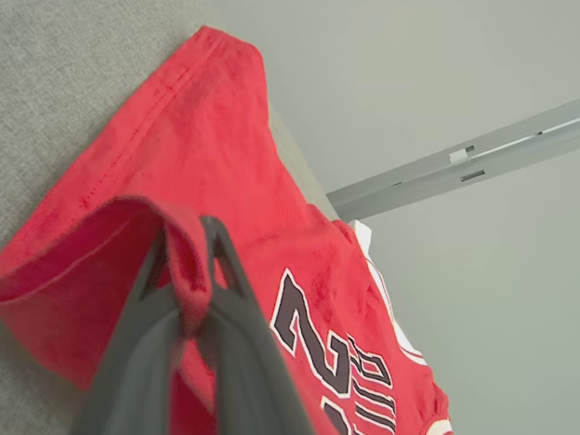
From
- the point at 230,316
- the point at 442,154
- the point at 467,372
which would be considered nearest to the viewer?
the point at 230,316

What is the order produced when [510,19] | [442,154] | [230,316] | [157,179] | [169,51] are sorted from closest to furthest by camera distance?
1. [230,316]
2. [157,179]
3. [169,51]
4. [510,19]
5. [442,154]

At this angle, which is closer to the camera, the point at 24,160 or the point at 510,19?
the point at 24,160

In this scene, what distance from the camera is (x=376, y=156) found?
799 millimetres

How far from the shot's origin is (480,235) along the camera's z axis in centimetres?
86.4

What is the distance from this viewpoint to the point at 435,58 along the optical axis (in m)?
0.70

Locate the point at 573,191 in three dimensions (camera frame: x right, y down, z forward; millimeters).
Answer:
(426, -42, 802)

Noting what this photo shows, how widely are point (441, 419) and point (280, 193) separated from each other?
25.7 cm

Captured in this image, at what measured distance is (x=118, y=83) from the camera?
208mm

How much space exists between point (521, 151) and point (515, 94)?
0.316ft

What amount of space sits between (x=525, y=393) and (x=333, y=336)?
2.970ft

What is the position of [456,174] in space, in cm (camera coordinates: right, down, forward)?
(26.1, -7.1, 80.9)

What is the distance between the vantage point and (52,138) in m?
0.16

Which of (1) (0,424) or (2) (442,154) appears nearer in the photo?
(1) (0,424)

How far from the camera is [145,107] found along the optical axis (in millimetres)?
211

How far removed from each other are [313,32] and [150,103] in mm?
529

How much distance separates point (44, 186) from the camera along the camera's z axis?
0.492 ft

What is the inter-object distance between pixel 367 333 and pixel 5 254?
0.29m

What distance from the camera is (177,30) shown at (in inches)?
11.19

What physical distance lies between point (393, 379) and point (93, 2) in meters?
0.33

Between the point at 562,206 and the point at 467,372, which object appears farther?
the point at 467,372

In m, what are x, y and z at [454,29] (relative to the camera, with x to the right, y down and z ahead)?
(0.221, -0.258, 0.678)

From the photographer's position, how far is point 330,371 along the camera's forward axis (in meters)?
0.29
